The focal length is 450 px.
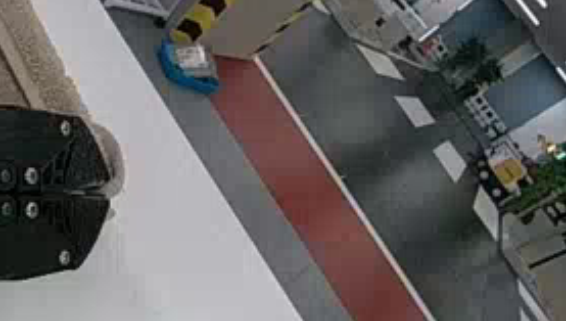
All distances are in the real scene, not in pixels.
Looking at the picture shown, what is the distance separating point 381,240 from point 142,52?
1.896 metres

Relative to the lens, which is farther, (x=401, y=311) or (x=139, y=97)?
(x=401, y=311)

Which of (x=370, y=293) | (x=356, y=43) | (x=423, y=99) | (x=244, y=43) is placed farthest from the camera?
(x=423, y=99)

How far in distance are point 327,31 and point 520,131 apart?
9.426 meters

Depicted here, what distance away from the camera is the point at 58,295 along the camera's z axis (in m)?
0.264

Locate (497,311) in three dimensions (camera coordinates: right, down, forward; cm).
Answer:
(198.3, 140.4, 411.7)

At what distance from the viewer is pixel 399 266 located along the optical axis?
2948 mm

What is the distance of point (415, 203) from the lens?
13.671 feet

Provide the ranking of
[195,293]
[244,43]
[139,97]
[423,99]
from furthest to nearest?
[423,99]
[244,43]
[139,97]
[195,293]

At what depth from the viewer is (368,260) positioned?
2.649 m

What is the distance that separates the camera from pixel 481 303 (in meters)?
3.889

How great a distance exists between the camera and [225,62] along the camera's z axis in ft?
9.021

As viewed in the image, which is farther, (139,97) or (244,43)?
(244,43)

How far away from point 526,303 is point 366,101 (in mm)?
3020

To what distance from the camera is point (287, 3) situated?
8.638ft

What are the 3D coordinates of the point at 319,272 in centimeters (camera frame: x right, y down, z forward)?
(17.6, 54.5, 212.8)

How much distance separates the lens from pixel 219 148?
209.8 cm

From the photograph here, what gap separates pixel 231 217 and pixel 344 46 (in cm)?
574.8

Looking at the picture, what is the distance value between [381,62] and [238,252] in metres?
7.443

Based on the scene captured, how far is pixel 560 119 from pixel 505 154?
19.284 ft

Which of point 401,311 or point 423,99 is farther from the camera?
point 423,99

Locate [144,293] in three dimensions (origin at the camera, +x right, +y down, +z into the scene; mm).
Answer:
(-102, 97, 313)

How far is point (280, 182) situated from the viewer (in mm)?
2368
